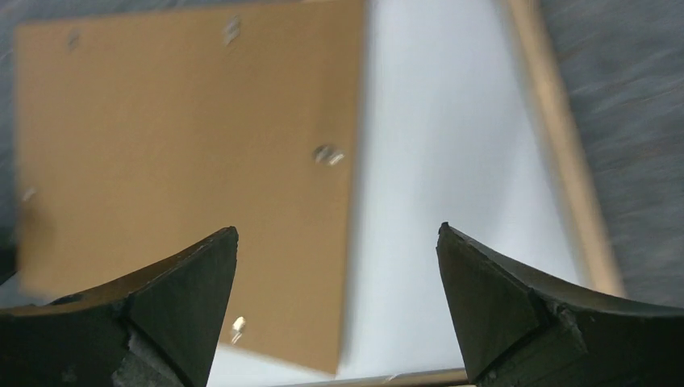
Input: How far away does pixel 59,291 sit from the point where this was shot, in mm? No need to be exact.
Output: Estimated at 413 millimetres.
Input: Pixel 241,218 and pixel 406,226: which is further from the camera?
Output: pixel 241,218
Input: Which is farther away in this picture, pixel 347,93 or pixel 656,317?
Output: That's pixel 347,93.
Input: depth from camera for pixel 510,81
(Unit: mm) No need to be exact.
Output: 249 millimetres from the camera.
Input: Length of the straight line joining pixel 241,218 and pixel 347,93, in mm? No need to be exact.
Output: About 150 millimetres, straight-line.
Input: From this vantage point, how far off is pixel 435,372, in mm? No need to be exact.
Output: 283 millimetres from the camera.
Input: How far is pixel 656,317 located from pixel 435,372, in mm? No need to be exact.
Output: approx 272 millimetres
